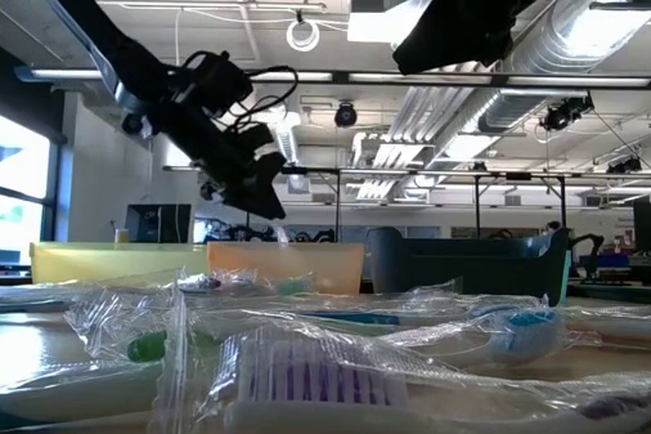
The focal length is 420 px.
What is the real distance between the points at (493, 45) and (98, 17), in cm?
44.7
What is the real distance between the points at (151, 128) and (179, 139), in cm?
3.6
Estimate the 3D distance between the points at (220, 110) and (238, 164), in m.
0.077
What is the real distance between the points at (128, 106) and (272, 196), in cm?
21.5
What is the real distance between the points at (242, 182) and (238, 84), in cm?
14.0
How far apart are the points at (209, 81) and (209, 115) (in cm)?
4.5
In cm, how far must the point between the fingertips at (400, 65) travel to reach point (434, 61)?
3.3
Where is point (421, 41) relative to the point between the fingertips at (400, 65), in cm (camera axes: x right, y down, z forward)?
1.2, -0.8, -3.1
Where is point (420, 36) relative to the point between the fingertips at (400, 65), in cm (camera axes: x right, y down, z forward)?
1.1, -1.3, -3.1
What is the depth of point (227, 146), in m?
0.556
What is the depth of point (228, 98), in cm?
56.0
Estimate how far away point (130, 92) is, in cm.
48.9
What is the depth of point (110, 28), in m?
0.494
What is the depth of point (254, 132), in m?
0.584
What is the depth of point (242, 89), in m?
0.578
